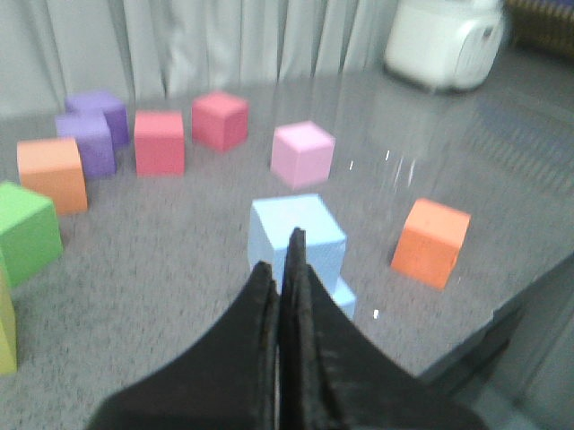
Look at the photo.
The true length of the big orange cube at <433, 235>, not its pixel size, is 0.09 meters.
